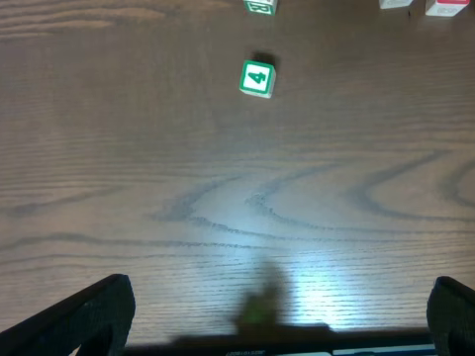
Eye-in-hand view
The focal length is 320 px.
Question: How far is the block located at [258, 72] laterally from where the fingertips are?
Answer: 1.8 centimetres left

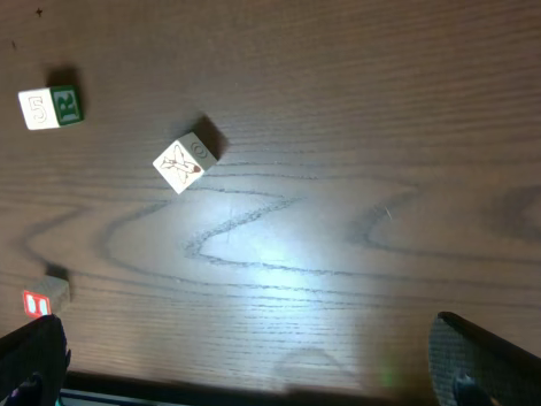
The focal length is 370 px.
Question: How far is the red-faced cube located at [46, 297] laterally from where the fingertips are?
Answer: 18.9 centimetres left

